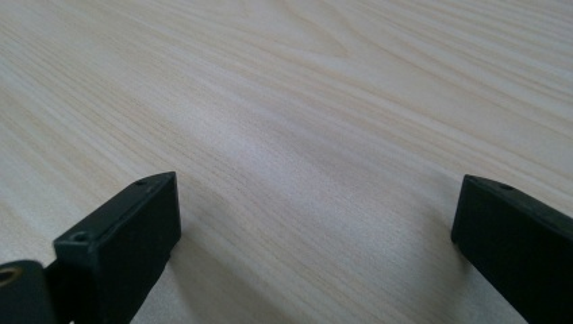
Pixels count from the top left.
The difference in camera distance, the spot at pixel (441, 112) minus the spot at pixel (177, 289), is 1.2 in.
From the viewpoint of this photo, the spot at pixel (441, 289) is 3.5 in away.
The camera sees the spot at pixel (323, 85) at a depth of 5.0 in.
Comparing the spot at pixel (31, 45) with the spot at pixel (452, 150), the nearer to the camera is the spot at pixel (452, 150).
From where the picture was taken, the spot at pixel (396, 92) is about 5.0 in away.
